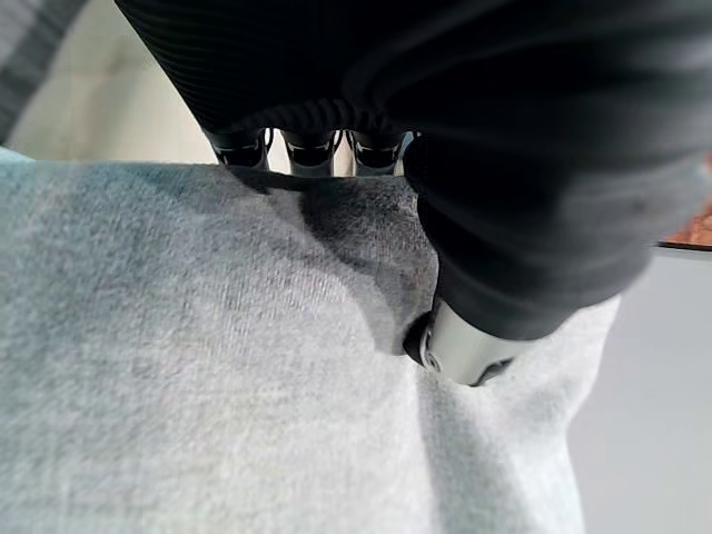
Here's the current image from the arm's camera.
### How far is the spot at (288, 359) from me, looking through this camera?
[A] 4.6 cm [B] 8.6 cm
B

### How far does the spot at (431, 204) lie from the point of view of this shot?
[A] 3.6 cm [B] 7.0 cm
B

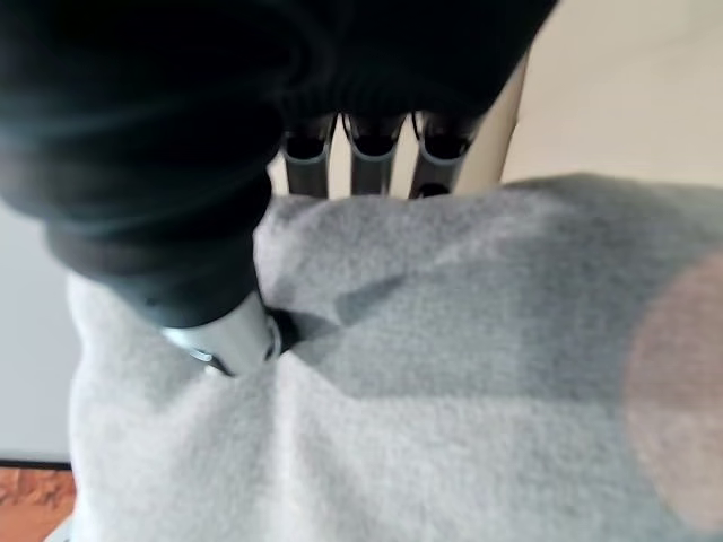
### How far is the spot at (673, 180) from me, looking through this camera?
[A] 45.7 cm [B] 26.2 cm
B

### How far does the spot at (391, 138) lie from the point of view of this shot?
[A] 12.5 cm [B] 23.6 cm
A

